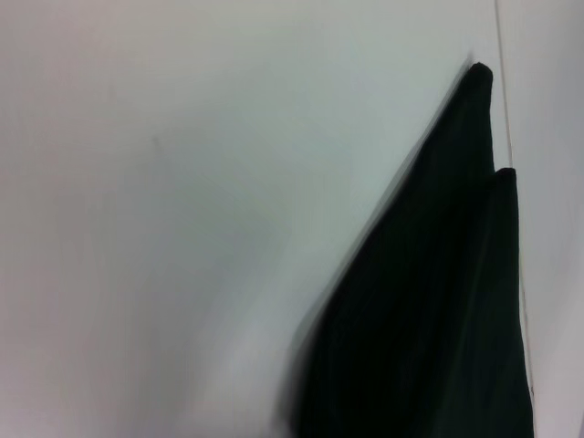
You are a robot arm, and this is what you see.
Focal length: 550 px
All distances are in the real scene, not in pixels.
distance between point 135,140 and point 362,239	11.5 centimeters
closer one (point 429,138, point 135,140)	point 135,140
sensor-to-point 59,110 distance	10.3 centimeters
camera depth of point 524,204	43.5 centimeters
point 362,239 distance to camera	21.2 centimeters
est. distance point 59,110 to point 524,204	40.1 centimeters
